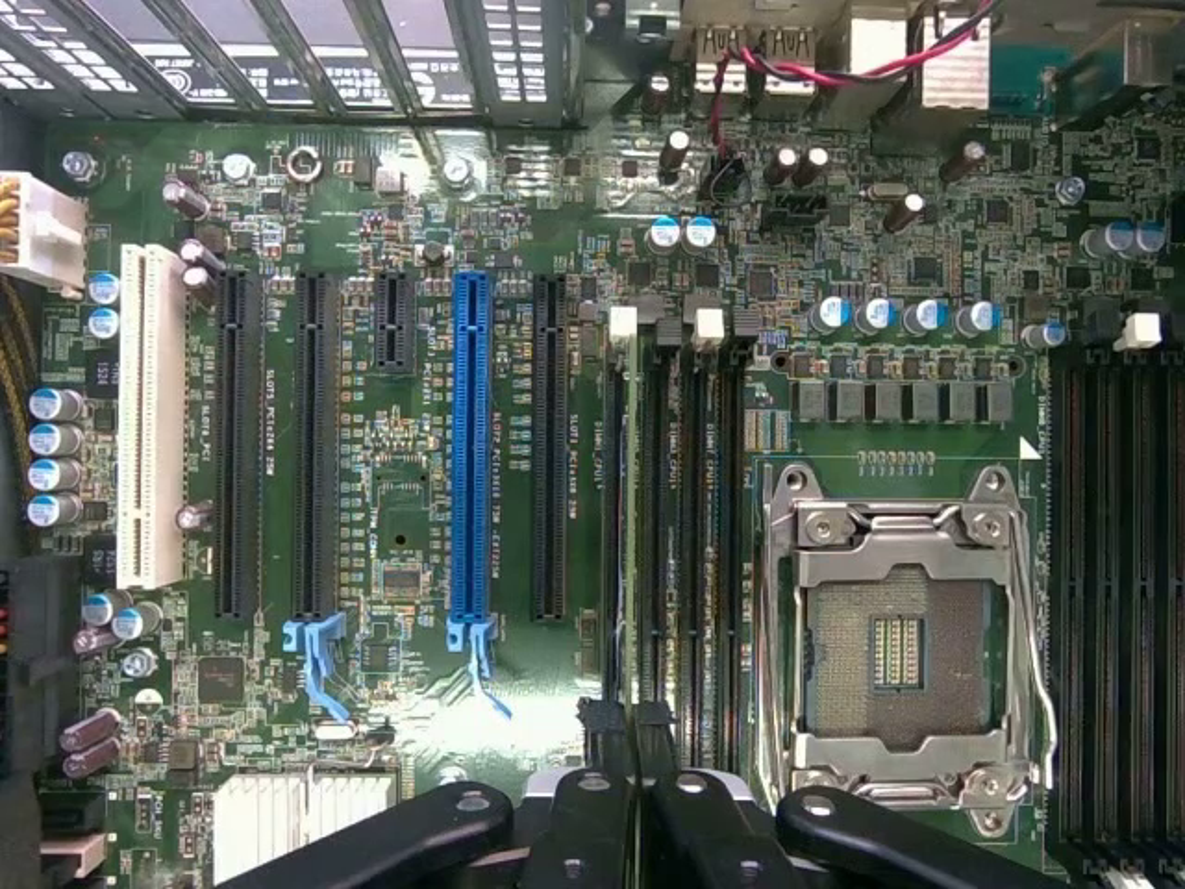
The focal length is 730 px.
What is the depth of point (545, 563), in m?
0.20
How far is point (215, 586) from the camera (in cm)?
19.1
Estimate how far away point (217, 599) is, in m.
0.19
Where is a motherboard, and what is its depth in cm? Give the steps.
Location: (478, 434)
Edges: (41, 500), (1050, 484)
Span in pixels = √((1050 - 41)² + (500 - 484)²) = 1009 px
Physical span ≈ 27.2 cm
Distance from the camera = focal length · physical span / span in pixels = 730 · 27.2 / 1009 = 19.7 cm
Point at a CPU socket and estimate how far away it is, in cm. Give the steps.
Location: (902, 662)
Edges: (757, 647), (1037, 652)
Span in pixels = √((1037 - 757)² + (652 - 647)²) = 280 px
Physical span ≈ 7.9 cm
Distance from the camera = focal length · physical span / span in pixels = 730 · 7.9 / 280 = 20.6 cm
